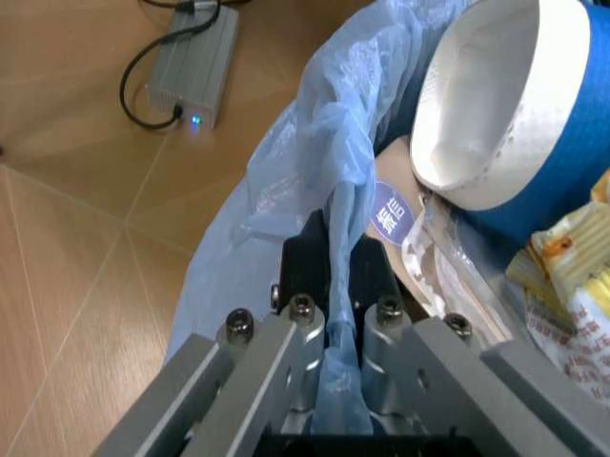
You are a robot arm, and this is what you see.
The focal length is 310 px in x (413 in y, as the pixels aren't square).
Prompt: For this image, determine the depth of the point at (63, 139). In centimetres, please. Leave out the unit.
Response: 55

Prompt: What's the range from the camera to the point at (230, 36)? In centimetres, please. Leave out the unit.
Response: 70

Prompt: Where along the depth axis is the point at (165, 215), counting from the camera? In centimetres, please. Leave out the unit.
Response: 56

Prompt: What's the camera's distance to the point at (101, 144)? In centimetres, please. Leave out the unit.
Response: 57

